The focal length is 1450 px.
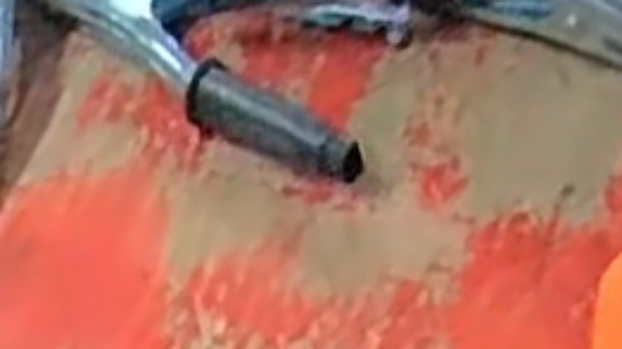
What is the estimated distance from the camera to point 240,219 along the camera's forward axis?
18.58 inches

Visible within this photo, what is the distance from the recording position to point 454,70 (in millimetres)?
509

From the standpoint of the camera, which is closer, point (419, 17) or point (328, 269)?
point (328, 269)

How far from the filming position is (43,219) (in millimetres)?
469

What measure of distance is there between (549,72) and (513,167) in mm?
44

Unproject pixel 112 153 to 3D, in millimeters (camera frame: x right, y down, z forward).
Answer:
(-67, -7, 487)

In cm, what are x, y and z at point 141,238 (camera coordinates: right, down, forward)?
(-5.5, 2.1, 46.6)

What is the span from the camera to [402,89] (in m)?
0.502

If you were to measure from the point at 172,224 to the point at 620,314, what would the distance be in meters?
0.294

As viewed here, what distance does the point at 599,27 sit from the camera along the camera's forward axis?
493mm

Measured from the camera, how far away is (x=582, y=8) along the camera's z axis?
0.492 metres

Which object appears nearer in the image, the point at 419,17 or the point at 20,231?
the point at 20,231

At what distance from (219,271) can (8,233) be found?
7.0 centimetres

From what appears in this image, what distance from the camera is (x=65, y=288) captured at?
455mm

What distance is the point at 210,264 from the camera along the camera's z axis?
0.460m

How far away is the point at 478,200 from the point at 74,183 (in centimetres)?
13.3

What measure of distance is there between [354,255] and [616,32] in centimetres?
11.8

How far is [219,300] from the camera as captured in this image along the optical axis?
1.482 ft

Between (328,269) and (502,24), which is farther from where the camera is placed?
(502,24)

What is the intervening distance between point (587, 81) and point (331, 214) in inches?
4.12

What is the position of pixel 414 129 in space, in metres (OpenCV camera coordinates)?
(0.035, -0.015, 0.493)
